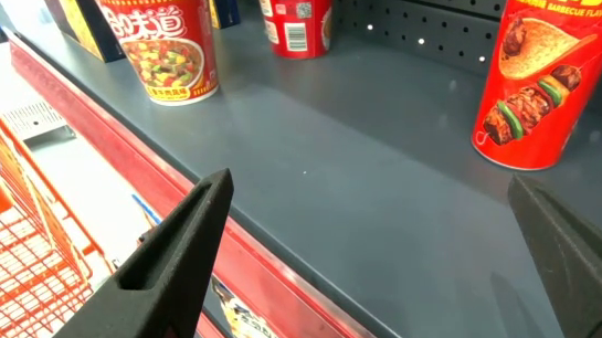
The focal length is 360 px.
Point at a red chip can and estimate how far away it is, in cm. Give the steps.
Position in the image: (296, 12)
Edge pixels: (265, 26), (330, 26)
Apparent size = 330 - 265 = 65 px
Actual size ~ 6.6 cm
Depth = focal length * actual size / apparent size = 360 * 6.6 / 65 = 36.6 cm
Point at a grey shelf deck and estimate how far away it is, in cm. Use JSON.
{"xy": [369, 199], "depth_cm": 22.4}
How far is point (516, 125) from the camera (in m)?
0.22
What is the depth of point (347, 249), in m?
0.20
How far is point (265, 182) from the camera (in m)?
0.23
